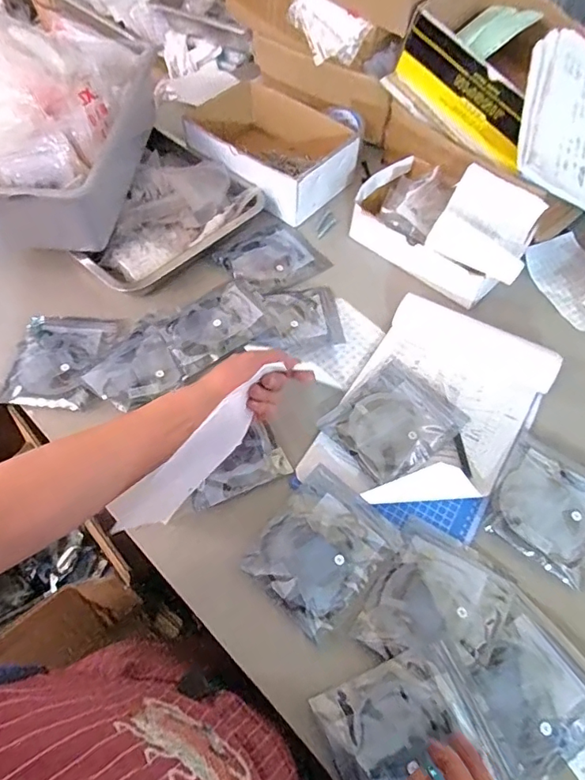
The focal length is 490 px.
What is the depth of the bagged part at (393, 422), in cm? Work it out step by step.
Opposite edges: (436, 390), (361, 468)
Physical size ≈ 13.7 cm
Size in the image = √((436 - 361)² + (468 - 390)²) = 108 px
Distance = focal length · physical size / size in the image = 490 · 13.7 / 108 = 62.2 cm
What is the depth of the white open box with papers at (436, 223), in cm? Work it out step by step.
Opposite edges: (361, 184), (523, 268)
Physical size ≈ 27.4 cm
Size in the image = √((523 - 361)² + (268 - 184)²) = 182 px
Distance = focal length · physical size / size in the image = 490 · 27.4 / 182 = 73.8 cm
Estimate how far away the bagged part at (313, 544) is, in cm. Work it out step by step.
Opposite edges: (370, 504), (284, 609)
Physical size ≈ 14.9 cm
Size in the image = √((370 - 284)² + (609 - 504)²) = 136 px
Distance = focal length · physical size / size in the image = 490 · 14.9 / 136 = 53.7 cm
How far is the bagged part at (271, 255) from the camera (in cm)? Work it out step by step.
Opposite edges: (212, 256), (331, 266)
Physical size ≈ 18.7 cm
Size in the image = √((331 - 212)² + (266 - 256)²) = 119 px
Distance = focal length · physical size / size in the image = 490 · 18.7 / 119 = 77.0 cm
